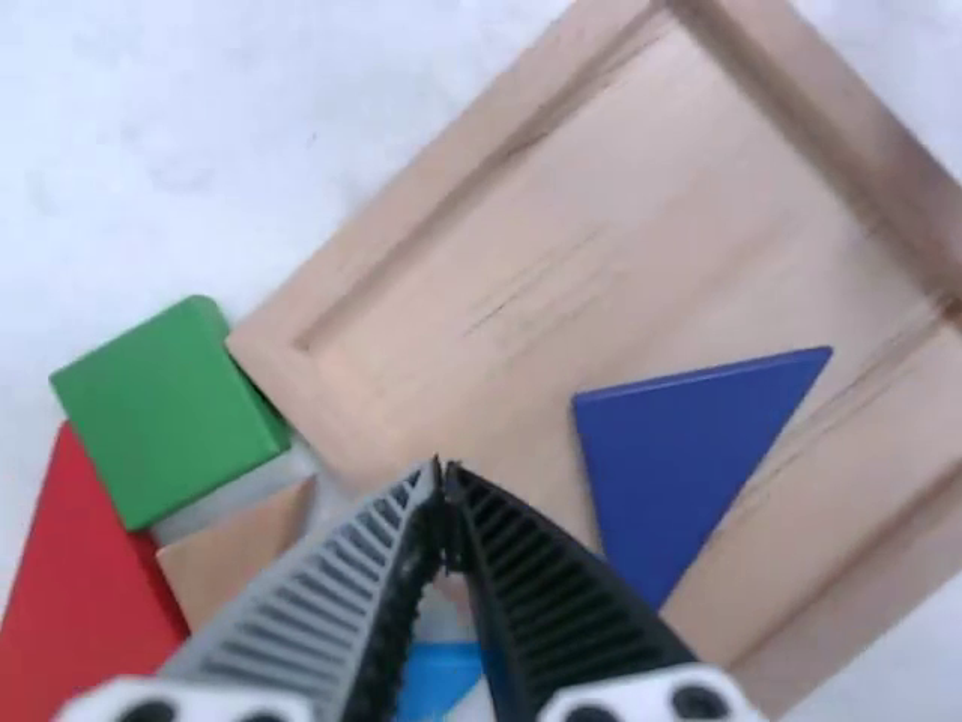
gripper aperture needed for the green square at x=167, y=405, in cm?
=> 3.5
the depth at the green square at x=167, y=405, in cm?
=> 13.0
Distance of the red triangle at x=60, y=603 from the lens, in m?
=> 0.134
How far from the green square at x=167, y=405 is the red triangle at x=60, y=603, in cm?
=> 4.6
